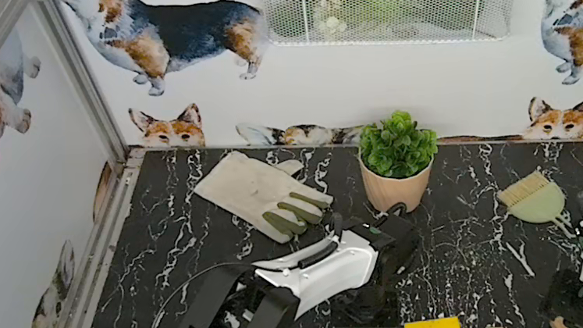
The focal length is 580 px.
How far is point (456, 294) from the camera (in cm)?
101.2
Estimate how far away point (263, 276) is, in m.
0.573
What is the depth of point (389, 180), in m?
1.028
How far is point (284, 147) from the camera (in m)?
1.256
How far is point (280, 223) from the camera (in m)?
1.106
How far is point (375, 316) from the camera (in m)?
0.847
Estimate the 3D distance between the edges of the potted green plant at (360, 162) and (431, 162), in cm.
12.9
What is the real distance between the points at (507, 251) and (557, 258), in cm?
9.0
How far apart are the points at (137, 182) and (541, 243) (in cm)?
81.1
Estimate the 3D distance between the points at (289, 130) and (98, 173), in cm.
40.4
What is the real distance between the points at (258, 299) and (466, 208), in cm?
63.7
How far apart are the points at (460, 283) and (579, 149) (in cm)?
43.2
